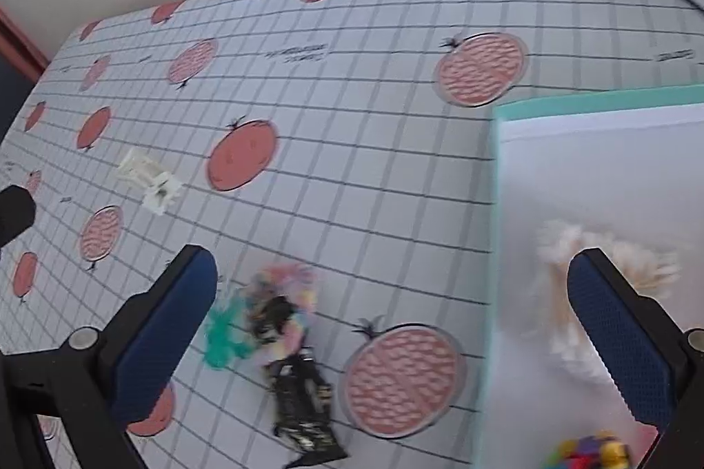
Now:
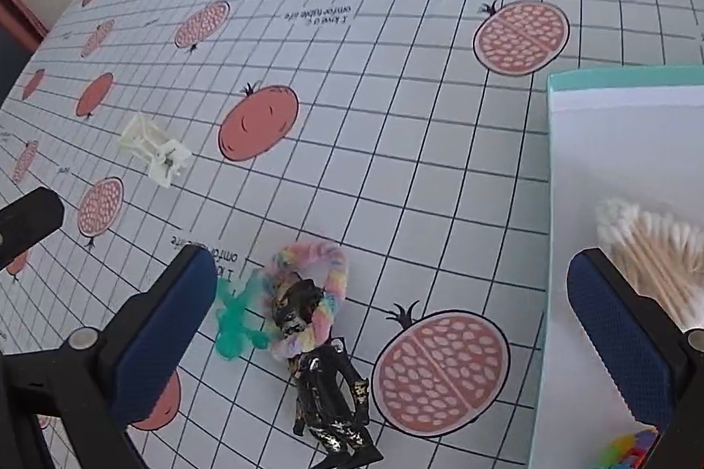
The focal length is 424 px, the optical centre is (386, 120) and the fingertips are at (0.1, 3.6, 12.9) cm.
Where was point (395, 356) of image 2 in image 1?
[361, 365]
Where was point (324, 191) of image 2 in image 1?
[299, 217]
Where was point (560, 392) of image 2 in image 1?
[510, 398]
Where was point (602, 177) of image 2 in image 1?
[549, 199]
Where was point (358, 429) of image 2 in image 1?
[325, 428]
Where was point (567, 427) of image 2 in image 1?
[517, 431]
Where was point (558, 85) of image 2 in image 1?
[510, 115]
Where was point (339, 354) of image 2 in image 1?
[308, 362]
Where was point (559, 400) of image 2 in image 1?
[510, 405]
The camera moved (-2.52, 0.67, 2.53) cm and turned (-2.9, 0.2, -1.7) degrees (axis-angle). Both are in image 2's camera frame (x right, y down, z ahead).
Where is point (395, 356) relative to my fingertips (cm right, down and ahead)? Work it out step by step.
Same point in image 1: (361, 365)
Lens distortion: too large to triangulate
Depth by eye: about 20.6 cm
Right of the camera: about 0.5 cm
Down from the camera: about 12.9 cm
Offset = (right, down, depth) - fingertips = (0.5, 12.9, 20.6) - (0.1, 3.6, 12.9) = (0.4, 9.3, 7.7) cm
Between the fingers? no
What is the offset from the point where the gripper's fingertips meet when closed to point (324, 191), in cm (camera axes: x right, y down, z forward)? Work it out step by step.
Same point in image 1: (299, 217)
Lens distortion: too large to triangulate
Depth by eye: about 27.8 cm
Right of the camera = (x - centre x) * depth / focal length = (324 - 386) * 27.8 / 424 = -4.1 cm
Down from the camera = (y - centre y) * depth / focal length = (191 - 120) * 27.8 / 424 = 4.7 cm
Offset = (right, down, depth) - fingertips = (-4.1, 4.7, 27.8) - (0.1, 3.6, 12.9) = (-4.2, 1.1, 14.9) cm
Between the fingers? no
